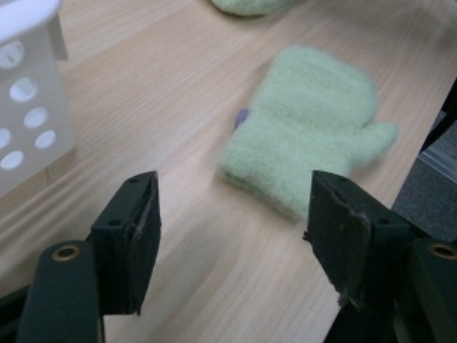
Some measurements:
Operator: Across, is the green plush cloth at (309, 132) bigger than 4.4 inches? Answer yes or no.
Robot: no
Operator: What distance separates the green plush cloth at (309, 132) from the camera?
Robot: 6.8 inches
